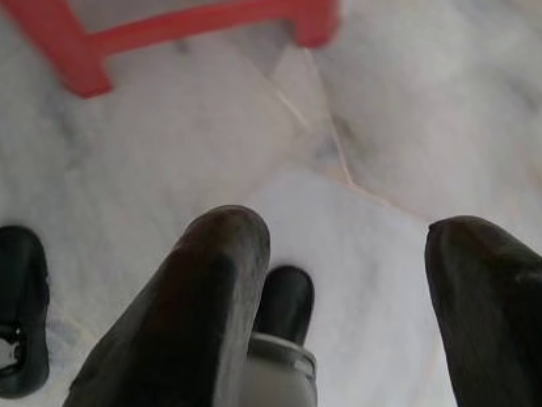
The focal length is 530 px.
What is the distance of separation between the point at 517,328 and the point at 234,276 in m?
0.038

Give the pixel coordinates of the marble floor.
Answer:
(526, 99)

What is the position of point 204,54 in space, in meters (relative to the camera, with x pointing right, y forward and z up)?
(-0.081, 0.655, 0.182)

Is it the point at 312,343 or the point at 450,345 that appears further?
the point at 312,343

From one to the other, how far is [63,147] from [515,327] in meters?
0.656

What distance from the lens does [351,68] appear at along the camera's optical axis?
2.153 ft

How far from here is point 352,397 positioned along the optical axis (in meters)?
0.649

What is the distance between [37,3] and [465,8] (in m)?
0.496

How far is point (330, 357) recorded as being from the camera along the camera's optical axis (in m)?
0.650

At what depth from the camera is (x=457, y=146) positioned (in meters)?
0.655

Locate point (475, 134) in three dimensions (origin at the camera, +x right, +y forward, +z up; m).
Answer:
(0.260, 0.655, 0.088)

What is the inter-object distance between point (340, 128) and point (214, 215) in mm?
577

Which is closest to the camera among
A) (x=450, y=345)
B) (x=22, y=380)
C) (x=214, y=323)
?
(x=214, y=323)

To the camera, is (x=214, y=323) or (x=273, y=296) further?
(x=273, y=296)

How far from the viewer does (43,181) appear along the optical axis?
2.139 ft

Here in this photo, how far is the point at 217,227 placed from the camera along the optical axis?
0.287 ft

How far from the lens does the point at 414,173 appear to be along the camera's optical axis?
0.654m

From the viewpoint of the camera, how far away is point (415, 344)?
650mm
